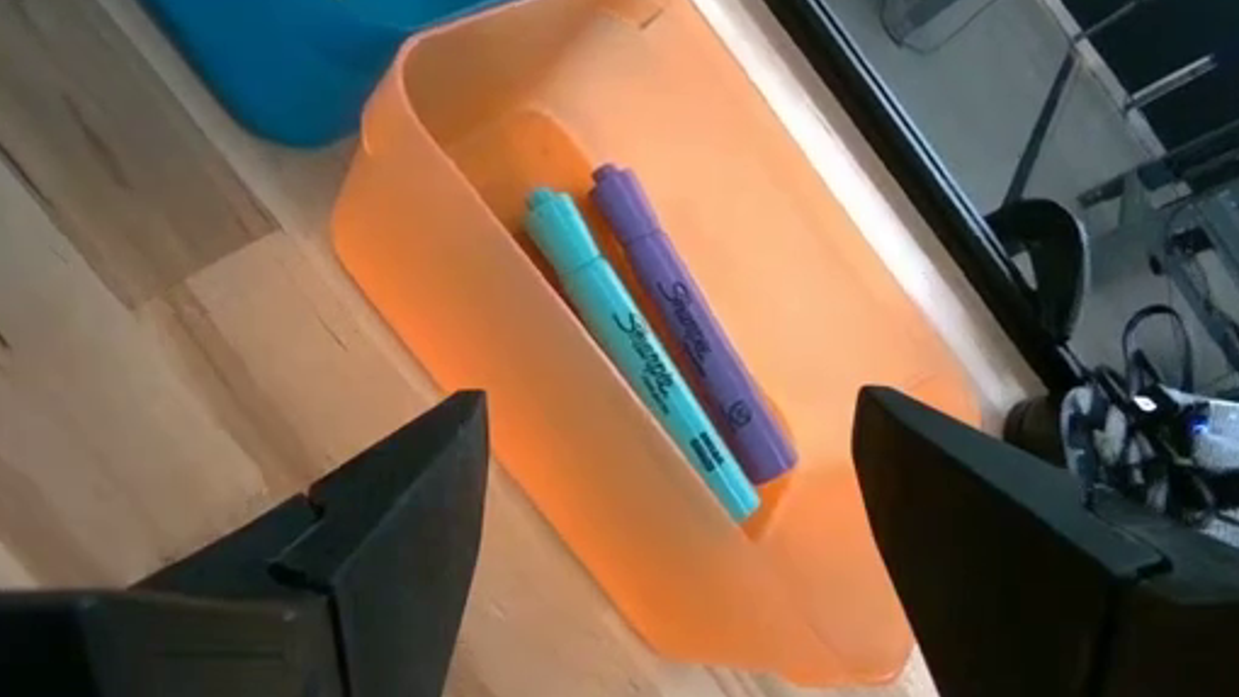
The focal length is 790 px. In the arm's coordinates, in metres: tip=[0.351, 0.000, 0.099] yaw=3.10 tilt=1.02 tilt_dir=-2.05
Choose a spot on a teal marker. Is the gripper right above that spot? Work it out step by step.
Teal marker: at (637, 343)
Spot straight below the gripper: (377, 556)
Gap right in the image ≈ 0.066 m
Gap up in the image ≈ 0.070 m
Image right, in the arm's axes = (cos(yaw), sin(yaw)) = (cos(3.10), sin(3.10)) = (-0.999, 0.042)
Image up, in the arm's axes = (-sin(yaw), cos(yaw)) = (-0.042, -0.999)
Move = gap right * image right + gap up * image up = 0.066 * (-0.999, 0.042) + 0.070 * (-0.042, -0.999) = (-0.069, -0.067) m
Goal = tip + move = (0.351, 0.000) + (-0.069, -0.067) = (0.282, -0.067) m
Length of the move = sqrt((-0.069)^2 + (-0.067)^2) = 0.096 m
Lined up (within 0.02 m)? 0.096 >= 0.02, so no
